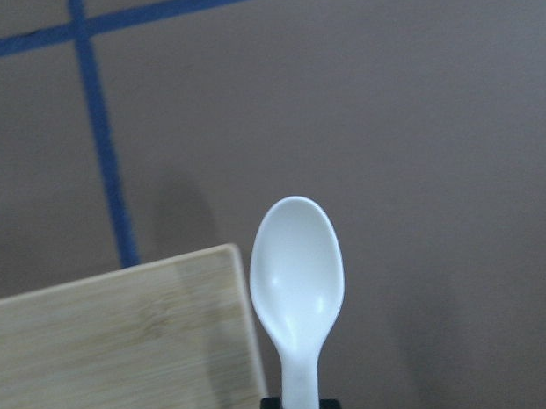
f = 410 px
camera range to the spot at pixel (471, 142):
22.9 cm
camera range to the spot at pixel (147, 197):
21.8 cm
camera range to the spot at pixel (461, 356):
22.0 cm
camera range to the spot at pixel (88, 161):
21.9 cm
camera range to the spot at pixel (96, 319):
20.2 cm
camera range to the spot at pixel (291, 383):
14.3 cm
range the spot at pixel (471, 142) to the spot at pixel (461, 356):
11.8 cm
